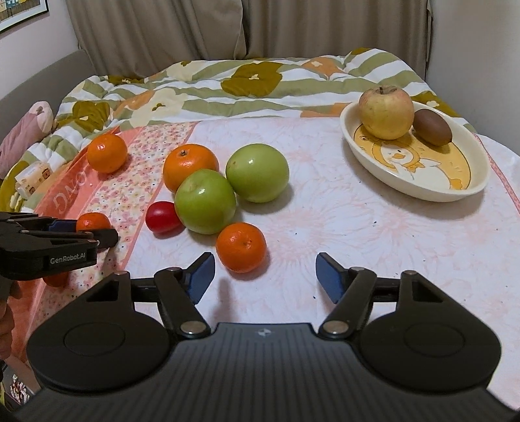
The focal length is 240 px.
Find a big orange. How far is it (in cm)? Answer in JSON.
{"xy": [190, 167], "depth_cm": 22.2}
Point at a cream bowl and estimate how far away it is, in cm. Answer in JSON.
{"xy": [468, 192], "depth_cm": 16.9}
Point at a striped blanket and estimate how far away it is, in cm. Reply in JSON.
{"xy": [227, 87], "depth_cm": 89.4}
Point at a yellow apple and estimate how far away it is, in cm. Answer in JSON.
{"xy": [386, 112], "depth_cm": 23.7}
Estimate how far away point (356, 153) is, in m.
0.227
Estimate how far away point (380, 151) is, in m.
0.261
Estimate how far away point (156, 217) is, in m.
0.206
